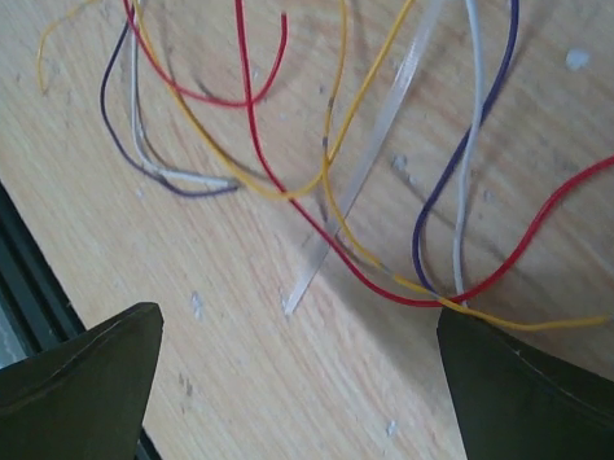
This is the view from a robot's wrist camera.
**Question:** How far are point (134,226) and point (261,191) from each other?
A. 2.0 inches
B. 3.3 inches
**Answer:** B.

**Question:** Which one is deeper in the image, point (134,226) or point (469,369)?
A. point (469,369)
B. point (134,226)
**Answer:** B.

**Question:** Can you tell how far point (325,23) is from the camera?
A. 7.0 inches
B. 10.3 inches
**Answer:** A.

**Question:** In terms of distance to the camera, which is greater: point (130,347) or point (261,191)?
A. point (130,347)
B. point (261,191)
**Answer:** B.

